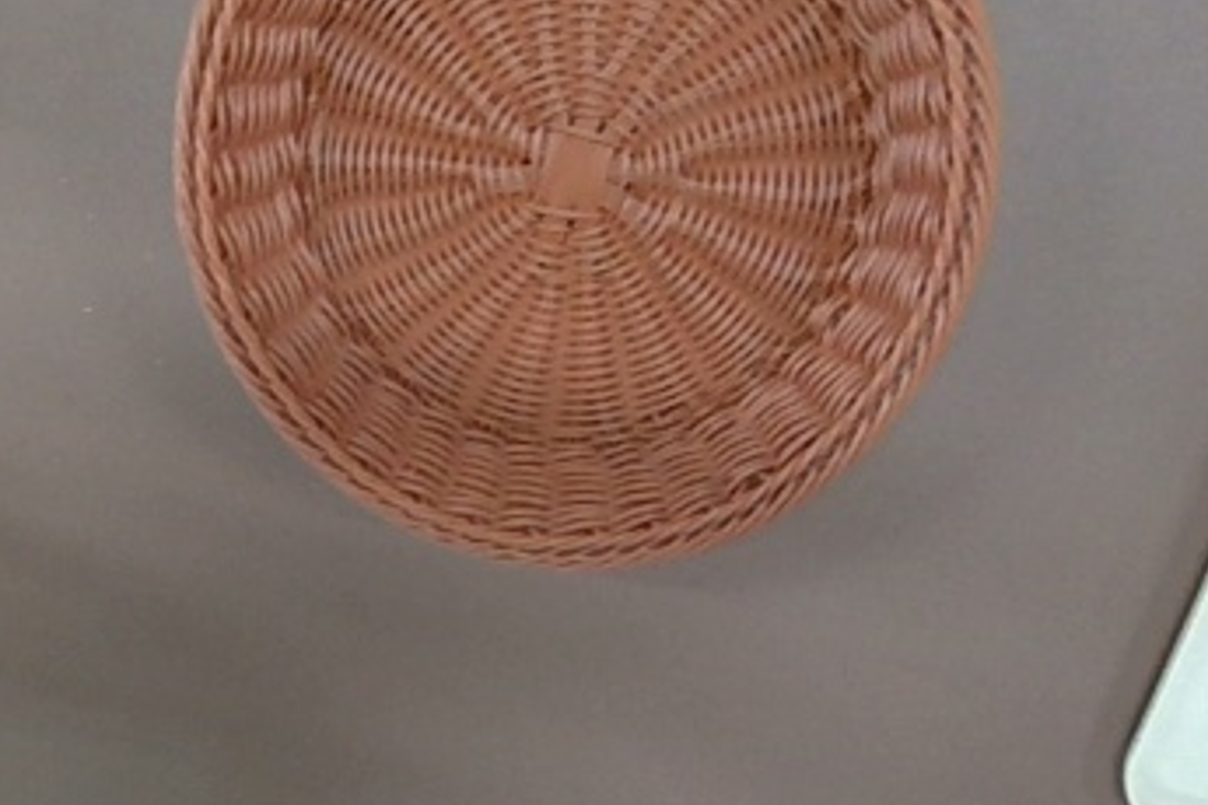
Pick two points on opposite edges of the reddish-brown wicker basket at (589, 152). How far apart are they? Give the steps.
Physical span: about 28.8 cm
Edge pixels: (180, 150), (992, 150)
Span in pixels = 992 - 180 = 812 px
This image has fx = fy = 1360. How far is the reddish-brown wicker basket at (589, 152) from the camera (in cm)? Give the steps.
Depth = focal length * physical span / span in pixels = 1360 * 28.8 / 812 = 48.2 cm
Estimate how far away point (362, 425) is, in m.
0.547
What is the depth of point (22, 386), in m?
0.585
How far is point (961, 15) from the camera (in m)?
0.451
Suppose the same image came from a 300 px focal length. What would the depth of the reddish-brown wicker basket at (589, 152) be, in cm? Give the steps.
Depth = focal length * physical span / span in pixels = 300 * 28.8 / 812 = 10.6 cm
